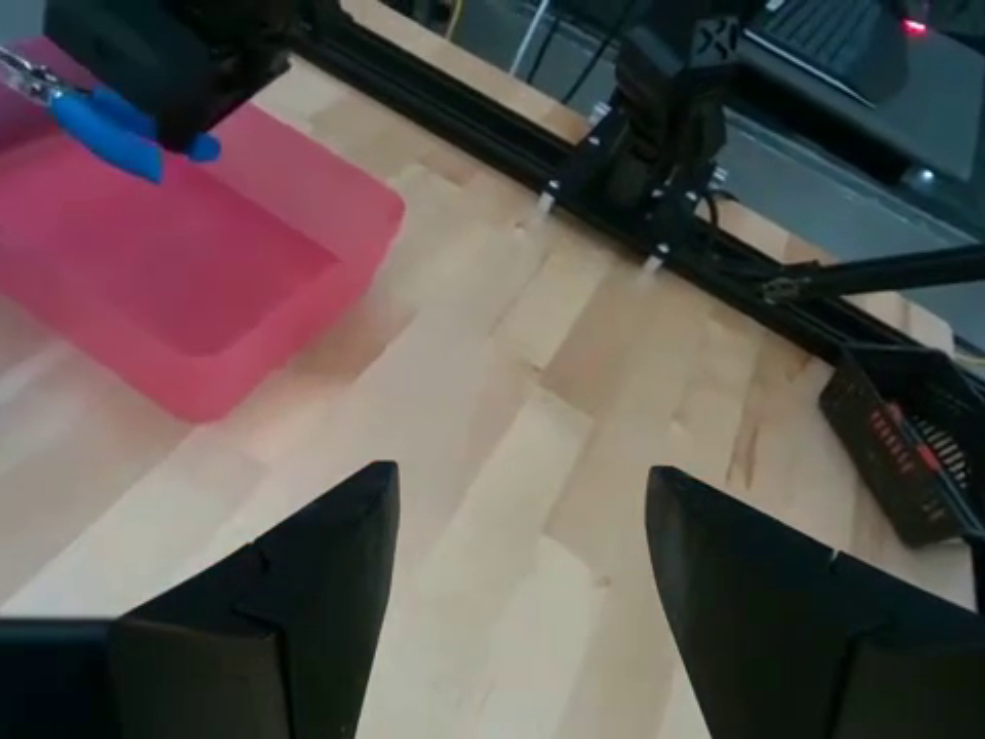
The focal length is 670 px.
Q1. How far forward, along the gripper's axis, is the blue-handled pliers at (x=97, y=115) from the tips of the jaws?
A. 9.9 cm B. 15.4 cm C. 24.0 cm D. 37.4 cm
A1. C

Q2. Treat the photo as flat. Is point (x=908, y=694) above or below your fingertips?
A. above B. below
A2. B

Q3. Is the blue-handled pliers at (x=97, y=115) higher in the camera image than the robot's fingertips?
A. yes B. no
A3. A

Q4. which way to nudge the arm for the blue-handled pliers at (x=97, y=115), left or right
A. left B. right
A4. A

